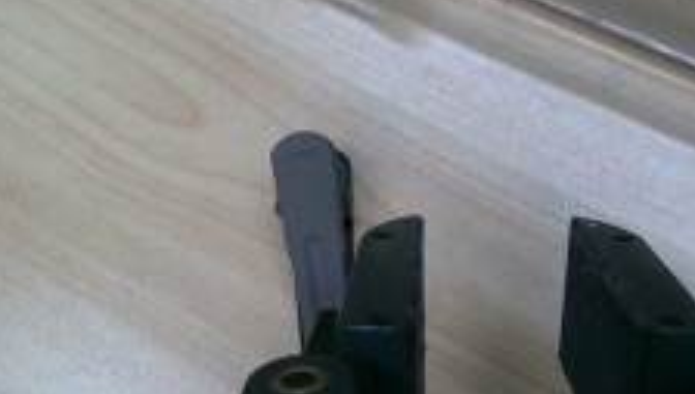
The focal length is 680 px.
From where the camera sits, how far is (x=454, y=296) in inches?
4.93

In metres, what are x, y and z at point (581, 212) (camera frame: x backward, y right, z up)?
(-0.125, 0.045, -0.003)

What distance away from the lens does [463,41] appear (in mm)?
140

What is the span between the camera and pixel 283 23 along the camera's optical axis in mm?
150

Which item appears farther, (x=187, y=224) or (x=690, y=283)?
(x=187, y=224)

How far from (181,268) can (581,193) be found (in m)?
0.080

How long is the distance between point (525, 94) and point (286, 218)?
0.176 feet

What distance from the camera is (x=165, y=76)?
15.2 centimetres

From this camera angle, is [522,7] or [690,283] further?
[522,7]

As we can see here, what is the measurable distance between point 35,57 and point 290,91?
59 millimetres

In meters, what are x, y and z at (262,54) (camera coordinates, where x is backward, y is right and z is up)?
(-0.149, -0.017, 0.030)

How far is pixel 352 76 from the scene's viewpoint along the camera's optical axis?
14.3cm

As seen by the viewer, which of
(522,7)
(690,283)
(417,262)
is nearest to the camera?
(417,262)

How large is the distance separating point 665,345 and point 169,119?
0.113 m

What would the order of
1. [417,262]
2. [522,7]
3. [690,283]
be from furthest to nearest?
[522,7] → [690,283] → [417,262]

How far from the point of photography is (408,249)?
0.089 meters

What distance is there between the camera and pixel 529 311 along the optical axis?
4.78 inches

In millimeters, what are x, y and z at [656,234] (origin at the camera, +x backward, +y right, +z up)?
(-120, 58, -7)

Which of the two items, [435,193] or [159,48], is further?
[159,48]

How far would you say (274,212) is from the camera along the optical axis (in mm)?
126

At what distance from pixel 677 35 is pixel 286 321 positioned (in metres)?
0.096

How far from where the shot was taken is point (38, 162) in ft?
0.500
